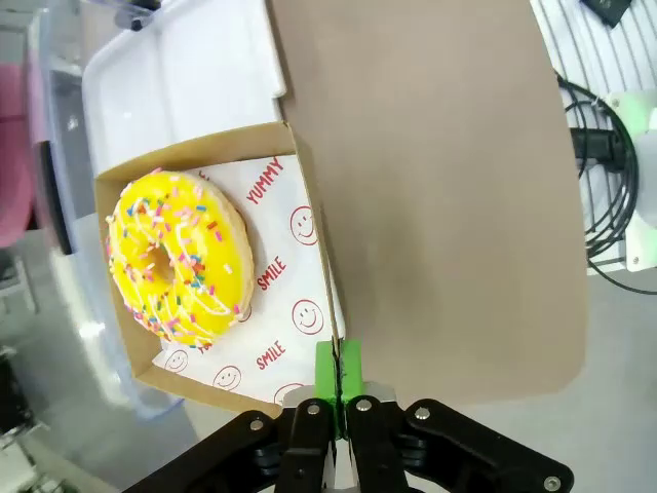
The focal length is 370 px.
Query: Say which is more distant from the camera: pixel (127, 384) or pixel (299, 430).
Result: Pixel (127, 384)
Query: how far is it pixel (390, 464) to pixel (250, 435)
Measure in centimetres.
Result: Roughly 4.0 cm
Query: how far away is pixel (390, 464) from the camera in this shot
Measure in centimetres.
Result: Roughly 7.6 cm
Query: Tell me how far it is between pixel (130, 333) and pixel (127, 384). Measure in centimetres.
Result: Roughly 11.7 cm
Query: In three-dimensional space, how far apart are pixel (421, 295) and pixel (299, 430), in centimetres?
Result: Roughly 28.8 cm
